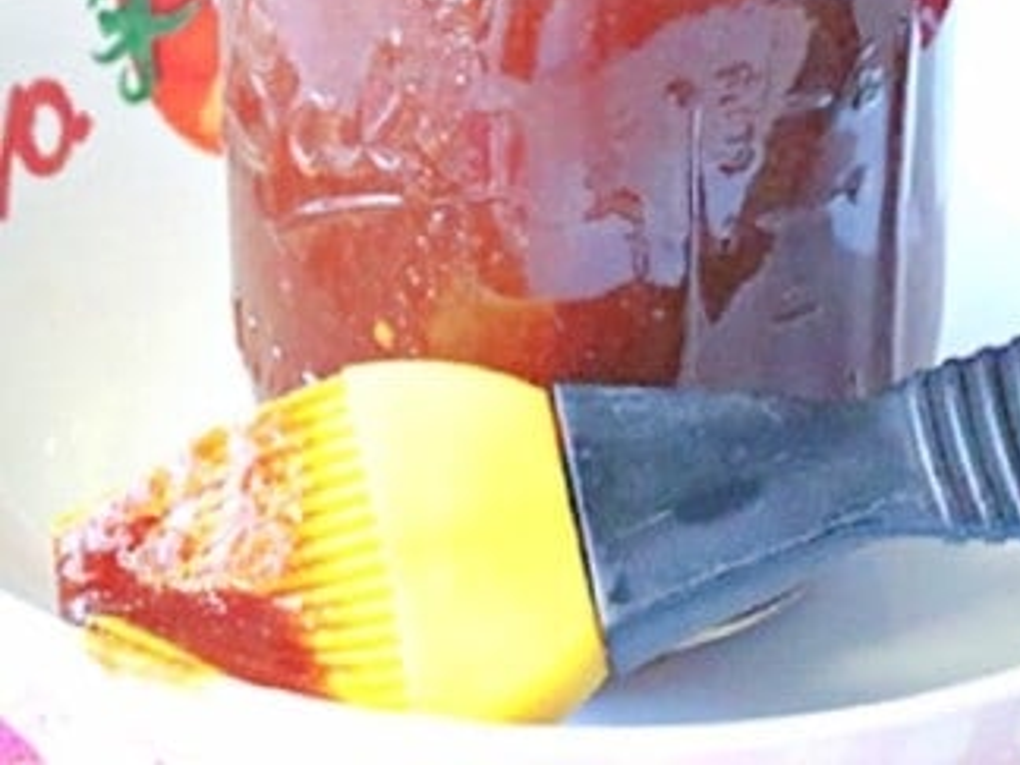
how far between the yellow silicone brush head at [360, 546] and the point at [102, 190]
A: 0.22 m
B: 0.11 m
B: 0.11 m
How far from the point at [917, 209] is the point at [920, 272] in m? Roughly is fine.
0.01 m
What distance is the point at [917, 209] from the camera at?
A: 0.13 m
B: 0.59 m
C: 0.06 m
D: 0.28 m
B: 0.59 m
Which object, the point at [102, 190] or the yellow silicone brush head, has more distance to the camera?
A: the point at [102, 190]
B: the yellow silicone brush head
A: the point at [102, 190]
